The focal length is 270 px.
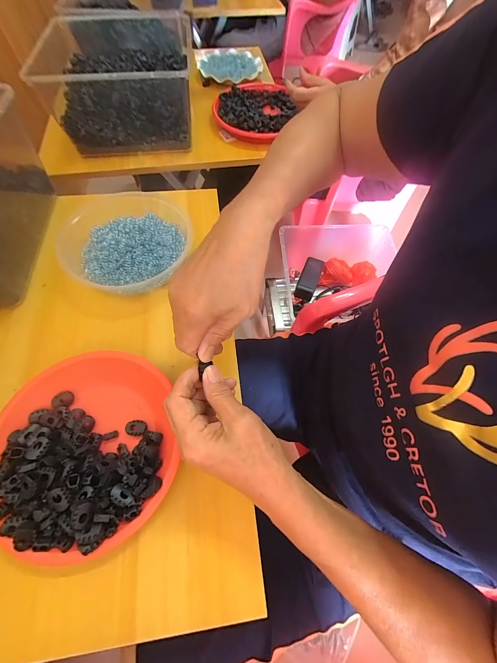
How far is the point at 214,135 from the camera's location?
0.666m

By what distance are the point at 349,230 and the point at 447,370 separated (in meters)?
0.650

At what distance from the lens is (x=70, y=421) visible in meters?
0.295

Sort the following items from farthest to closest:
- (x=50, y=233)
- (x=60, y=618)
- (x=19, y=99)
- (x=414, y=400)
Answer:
(x=19, y=99) → (x=50, y=233) → (x=60, y=618) → (x=414, y=400)

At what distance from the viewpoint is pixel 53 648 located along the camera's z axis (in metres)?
0.225

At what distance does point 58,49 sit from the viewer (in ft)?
1.998

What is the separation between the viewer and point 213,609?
241 mm

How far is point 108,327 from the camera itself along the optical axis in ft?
1.202

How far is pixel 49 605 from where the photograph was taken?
9.35 inches

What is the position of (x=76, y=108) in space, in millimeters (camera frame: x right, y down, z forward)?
(-376, -487, 578)

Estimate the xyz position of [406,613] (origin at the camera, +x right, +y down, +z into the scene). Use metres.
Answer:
(0.115, 0.205, 0.193)

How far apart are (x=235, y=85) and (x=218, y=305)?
792 millimetres

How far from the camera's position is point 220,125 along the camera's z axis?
626 millimetres

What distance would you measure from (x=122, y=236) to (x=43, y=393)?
232 mm

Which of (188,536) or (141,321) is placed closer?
(188,536)

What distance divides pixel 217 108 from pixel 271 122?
17.4 centimetres

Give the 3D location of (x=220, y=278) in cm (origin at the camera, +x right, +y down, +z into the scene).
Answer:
(-2.2, -4.2, 20.9)

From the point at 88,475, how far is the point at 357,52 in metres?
2.847

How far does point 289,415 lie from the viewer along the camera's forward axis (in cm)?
45.1

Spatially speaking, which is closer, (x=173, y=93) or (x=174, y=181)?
(x=173, y=93)

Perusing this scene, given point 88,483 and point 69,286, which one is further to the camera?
point 69,286

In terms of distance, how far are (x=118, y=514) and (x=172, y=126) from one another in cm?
75.9

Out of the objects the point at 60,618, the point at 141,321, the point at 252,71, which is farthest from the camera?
the point at 252,71
